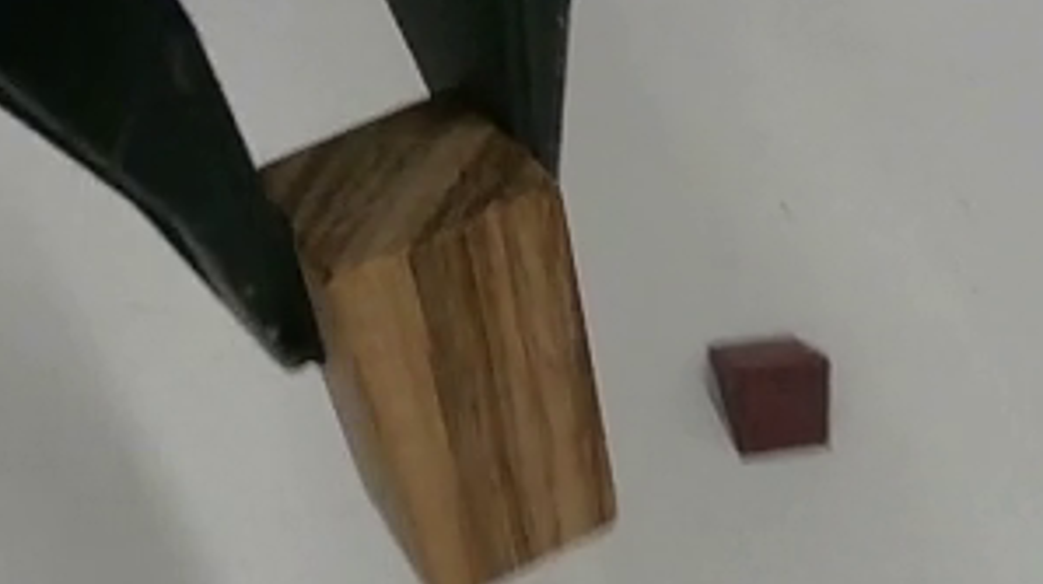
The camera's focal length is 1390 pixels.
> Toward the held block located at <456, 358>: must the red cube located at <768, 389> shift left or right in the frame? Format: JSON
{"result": "left"}
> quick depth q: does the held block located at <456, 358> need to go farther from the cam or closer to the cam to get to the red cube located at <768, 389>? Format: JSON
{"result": "farther"}
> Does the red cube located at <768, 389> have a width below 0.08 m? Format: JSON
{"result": true}
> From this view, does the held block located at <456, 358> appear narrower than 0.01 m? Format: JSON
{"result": false}
